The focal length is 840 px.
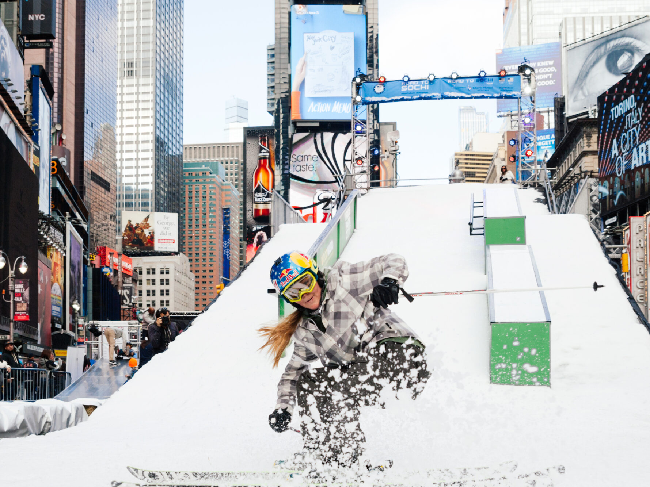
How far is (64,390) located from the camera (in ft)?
42.6

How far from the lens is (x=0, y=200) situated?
3435 cm

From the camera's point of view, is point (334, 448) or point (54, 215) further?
point (54, 215)

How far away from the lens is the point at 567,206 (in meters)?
20.7

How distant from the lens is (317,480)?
4792mm

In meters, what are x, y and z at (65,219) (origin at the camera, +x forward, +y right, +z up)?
(75.75, -23.79, 2.24)

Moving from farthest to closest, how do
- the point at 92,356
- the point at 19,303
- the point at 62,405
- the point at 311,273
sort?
the point at 19,303
the point at 92,356
the point at 62,405
the point at 311,273

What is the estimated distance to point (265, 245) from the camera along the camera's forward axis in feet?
65.3

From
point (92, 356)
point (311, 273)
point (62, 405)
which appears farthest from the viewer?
point (92, 356)

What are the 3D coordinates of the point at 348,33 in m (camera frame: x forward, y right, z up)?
(58.25, 1.55, 14.41)

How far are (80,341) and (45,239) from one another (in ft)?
37.0

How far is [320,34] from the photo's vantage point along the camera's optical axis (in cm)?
5823

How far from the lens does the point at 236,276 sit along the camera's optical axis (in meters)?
17.6

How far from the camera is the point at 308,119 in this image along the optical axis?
186ft

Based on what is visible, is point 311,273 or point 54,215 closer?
point 311,273

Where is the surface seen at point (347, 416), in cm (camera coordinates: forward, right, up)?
(510, 14, -106)

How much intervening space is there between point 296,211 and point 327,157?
32.8 meters

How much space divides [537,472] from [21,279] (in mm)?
37432

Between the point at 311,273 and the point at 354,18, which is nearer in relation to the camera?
the point at 311,273

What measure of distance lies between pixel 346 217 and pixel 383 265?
1336 cm

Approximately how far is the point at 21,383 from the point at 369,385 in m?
9.92

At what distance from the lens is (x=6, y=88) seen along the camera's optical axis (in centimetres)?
4220

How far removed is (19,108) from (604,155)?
1825 inches
